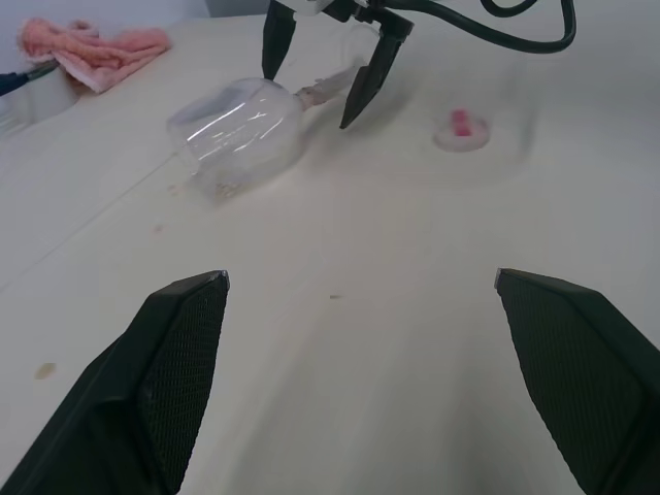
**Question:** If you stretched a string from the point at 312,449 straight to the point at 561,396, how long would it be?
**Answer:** 10.8 centimeters

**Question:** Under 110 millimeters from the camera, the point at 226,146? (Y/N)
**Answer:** N

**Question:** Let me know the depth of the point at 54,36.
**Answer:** 51.6 centimeters

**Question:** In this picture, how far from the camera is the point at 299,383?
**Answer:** 18.1 centimeters

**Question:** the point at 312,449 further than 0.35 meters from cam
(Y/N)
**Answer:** N

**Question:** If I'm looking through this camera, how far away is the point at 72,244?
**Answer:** 30.1 centimeters

